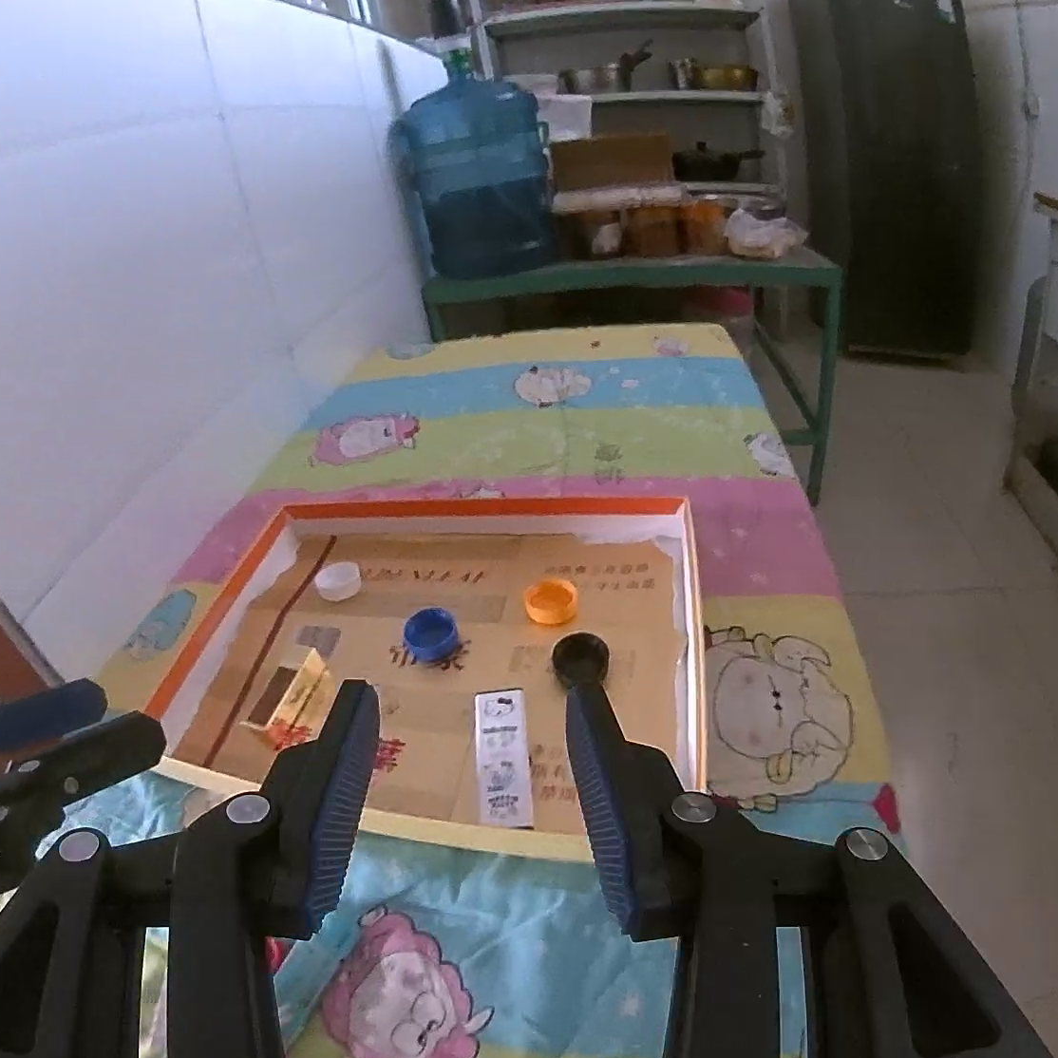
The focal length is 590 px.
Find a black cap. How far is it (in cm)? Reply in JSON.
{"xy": [582, 656], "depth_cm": 30.0}
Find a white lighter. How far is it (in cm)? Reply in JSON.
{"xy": [504, 759], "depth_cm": 26.1}
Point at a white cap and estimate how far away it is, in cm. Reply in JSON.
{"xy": [337, 581], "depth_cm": 38.3}
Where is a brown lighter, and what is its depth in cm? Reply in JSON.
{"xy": [293, 697], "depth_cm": 30.9}
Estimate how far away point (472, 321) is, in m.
1.31
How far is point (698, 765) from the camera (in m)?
0.23
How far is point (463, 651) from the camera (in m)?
0.33
